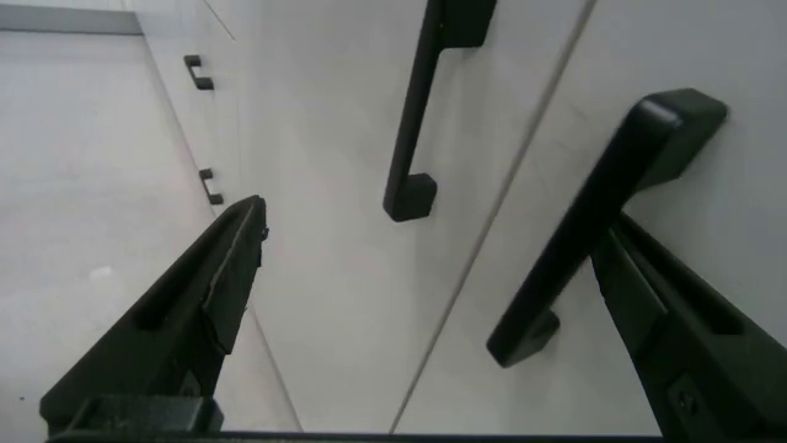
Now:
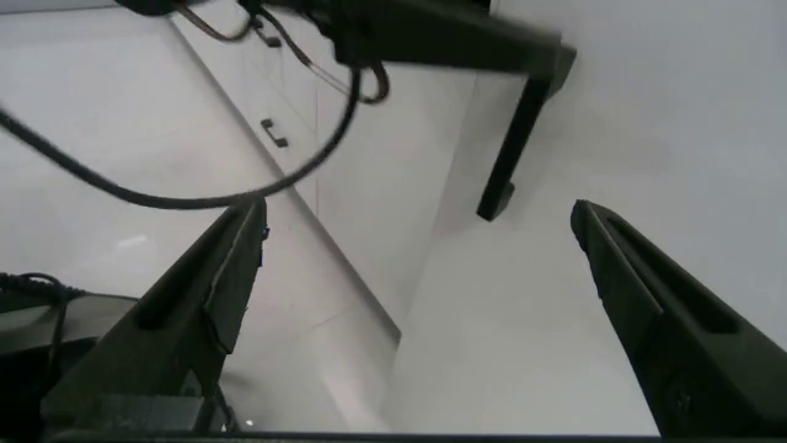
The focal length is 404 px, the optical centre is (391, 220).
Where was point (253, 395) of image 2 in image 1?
out of view
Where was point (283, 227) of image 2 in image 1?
hidden
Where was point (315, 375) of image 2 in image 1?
out of view
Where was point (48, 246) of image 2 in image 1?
out of view
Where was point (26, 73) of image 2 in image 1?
out of view
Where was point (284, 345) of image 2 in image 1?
out of view
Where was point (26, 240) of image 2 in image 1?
out of view
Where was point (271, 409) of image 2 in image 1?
out of view
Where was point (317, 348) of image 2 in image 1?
out of view
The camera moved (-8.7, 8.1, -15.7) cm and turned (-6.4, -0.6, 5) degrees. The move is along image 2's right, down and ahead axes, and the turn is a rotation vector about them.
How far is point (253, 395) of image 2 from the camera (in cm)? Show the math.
Match in image 1: out of view, so can't triangulate
Estimated depth ~ 71.8 cm
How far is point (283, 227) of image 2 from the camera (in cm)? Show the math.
Match in image 1: hidden, so can't triangulate
Estimated depth ~ 99.4 cm
